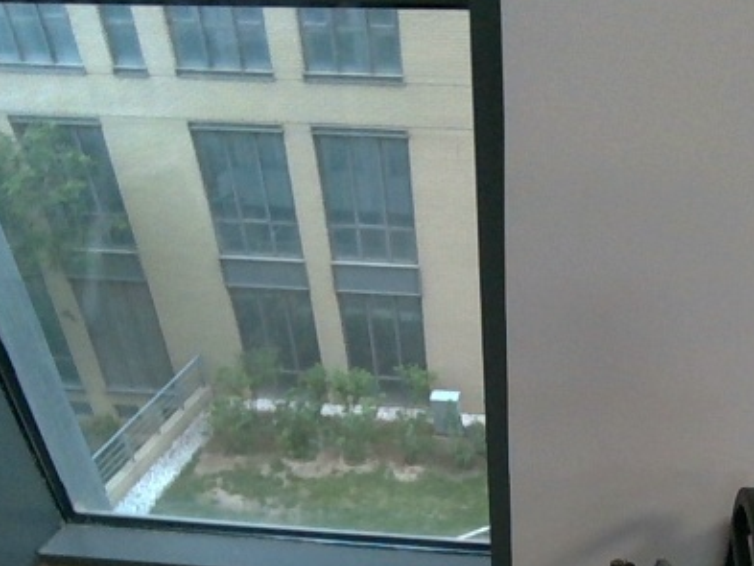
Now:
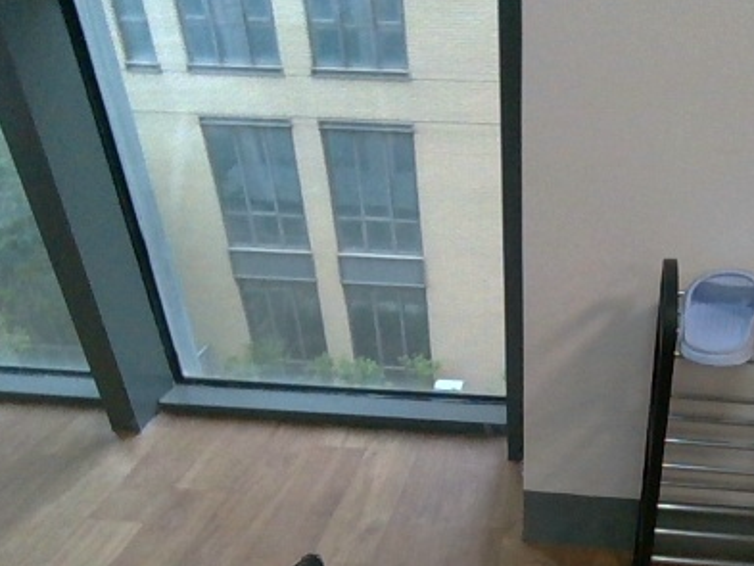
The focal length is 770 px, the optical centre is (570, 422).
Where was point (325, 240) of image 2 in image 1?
[318, 249]
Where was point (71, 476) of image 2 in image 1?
hidden
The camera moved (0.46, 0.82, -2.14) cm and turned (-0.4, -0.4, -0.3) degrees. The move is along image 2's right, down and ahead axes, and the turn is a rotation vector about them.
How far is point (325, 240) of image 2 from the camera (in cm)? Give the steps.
Same point in image 1: (318, 249)
Lens distortion: small
Without the rotation = (318, 249) rotated by (0.4, 0.4, 0.3) degrees = (324, 242)
Shift in y = 242 − 240 = 2 px, too small to triangulate
Depth by eye ≈ 160.3 cm
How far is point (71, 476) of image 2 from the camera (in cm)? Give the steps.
Same point in image 1: hidden, so can't triangulate
Depth by eye ≈ 149.2 cm
